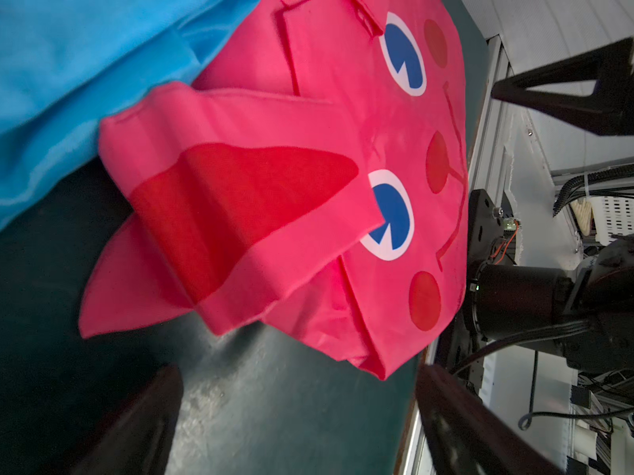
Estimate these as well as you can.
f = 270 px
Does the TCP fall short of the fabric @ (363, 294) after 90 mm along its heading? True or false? false
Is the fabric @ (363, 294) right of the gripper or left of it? Right, that's it.
